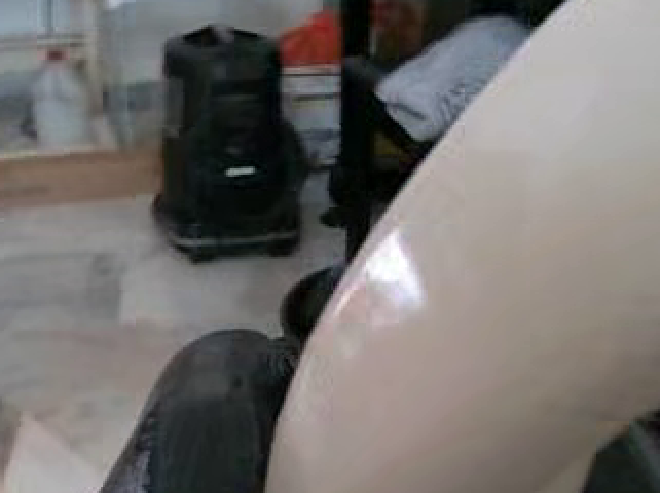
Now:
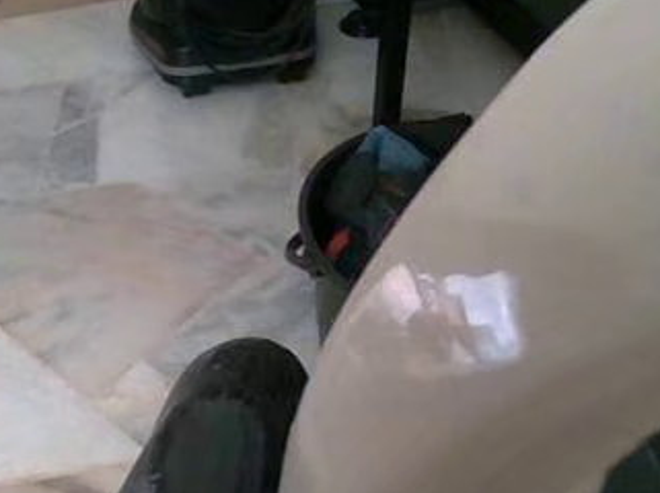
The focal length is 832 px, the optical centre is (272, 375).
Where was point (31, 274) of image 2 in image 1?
[63, 383]
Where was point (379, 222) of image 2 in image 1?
hidden
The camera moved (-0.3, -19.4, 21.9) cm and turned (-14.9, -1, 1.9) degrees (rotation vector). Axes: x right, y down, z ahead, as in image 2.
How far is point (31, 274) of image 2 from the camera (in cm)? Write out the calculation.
Same point in image 1: (63, 383)
Lens distortion: small
Without the rotation = (63, 383) rotated by (14.9, 1, -1.9) degrees = (69, 170)
Shift in y = 170 - 274 = -104 px
Pixels from centre = 170 - 375 = -205 px
Depth = (focal length * move down - pixels from centre * move ahead) / shift = (832 * (-19.4) - (-205) * 21.9) / (-104) = (-16140.8 - (-4489.5)) / (-104) = -11651.3 / (-104) = 112.0 cm
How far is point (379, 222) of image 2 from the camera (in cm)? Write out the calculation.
Same point in image 1: hidden, so can't triangulate
Estimated depth ~ 75.5 cm
